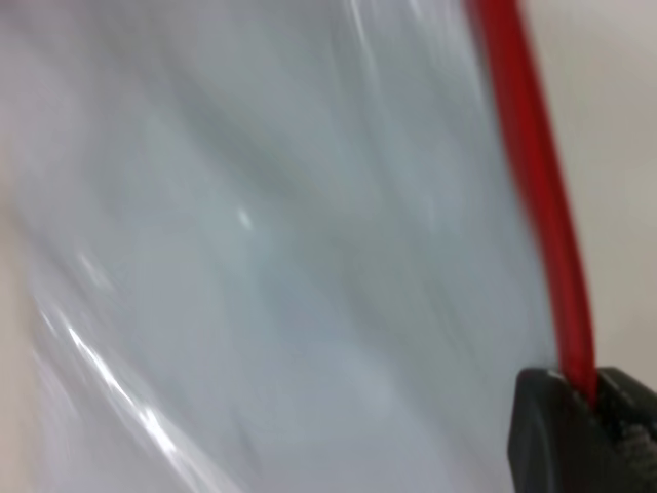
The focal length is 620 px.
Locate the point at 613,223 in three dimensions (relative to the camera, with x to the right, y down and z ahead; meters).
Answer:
(0.121, -0.012, 0.262)

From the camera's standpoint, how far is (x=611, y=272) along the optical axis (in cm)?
25.2

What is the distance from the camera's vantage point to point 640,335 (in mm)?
234

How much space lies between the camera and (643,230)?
25.7cm

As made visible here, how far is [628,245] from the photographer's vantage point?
0.26 metres

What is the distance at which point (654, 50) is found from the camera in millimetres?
302

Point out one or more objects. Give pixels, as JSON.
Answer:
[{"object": "red zipper", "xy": [539, 185]}]

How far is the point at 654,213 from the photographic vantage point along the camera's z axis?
260mm

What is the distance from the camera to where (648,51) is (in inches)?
11.88

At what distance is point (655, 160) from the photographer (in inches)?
10.73
